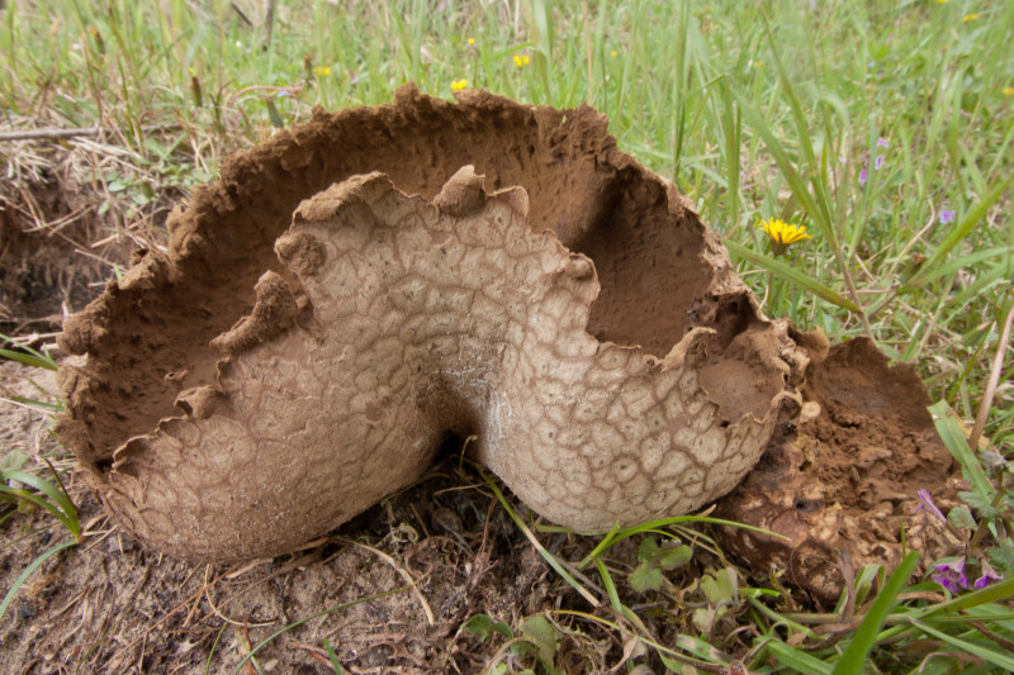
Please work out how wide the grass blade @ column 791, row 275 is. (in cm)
I'd put it at 0.4 centimeters.
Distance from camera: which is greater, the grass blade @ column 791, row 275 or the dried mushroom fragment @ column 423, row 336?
The grass blade is deeper.
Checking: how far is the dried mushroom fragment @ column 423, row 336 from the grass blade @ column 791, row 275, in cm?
They're about 11.4 centimeters apart.
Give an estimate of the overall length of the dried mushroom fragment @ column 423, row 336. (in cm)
It's about 17.8 centimeters long.
